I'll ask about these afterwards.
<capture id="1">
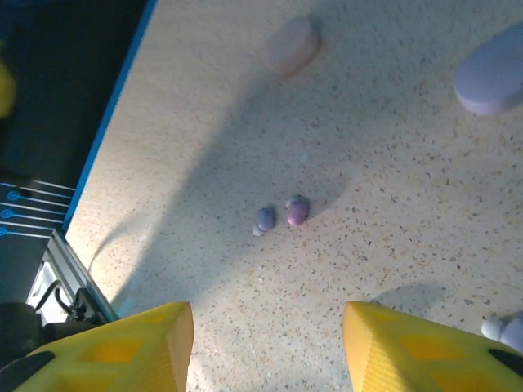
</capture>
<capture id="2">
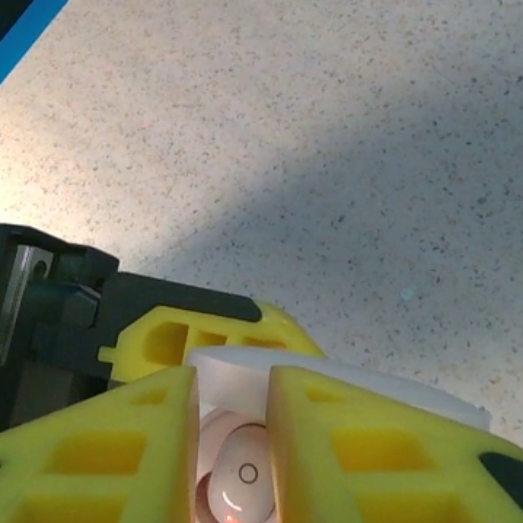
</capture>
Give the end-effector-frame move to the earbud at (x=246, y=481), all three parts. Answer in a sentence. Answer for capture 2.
I can touch the earbud at (x=246, y=481) with my fingertips by moving 3 millimetres to the right, 36 millimetres down and 11 millimetres forward.
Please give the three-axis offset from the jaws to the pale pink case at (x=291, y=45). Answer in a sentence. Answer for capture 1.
For the jaws to reach the pale pink case at (x=291, y=45), they need to travel 25 millimetres to the right, 70 millimetres up and 272 millimetres forward.
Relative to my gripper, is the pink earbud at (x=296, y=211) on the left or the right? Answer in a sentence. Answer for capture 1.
Compared with the jaws, the pink earbud at (x=296, y=211) is off to the right.
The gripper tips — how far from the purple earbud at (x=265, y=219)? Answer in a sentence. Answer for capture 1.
The purple earbud at (x=265, y=219) lies roughly 203 millimetres from the fingertips.
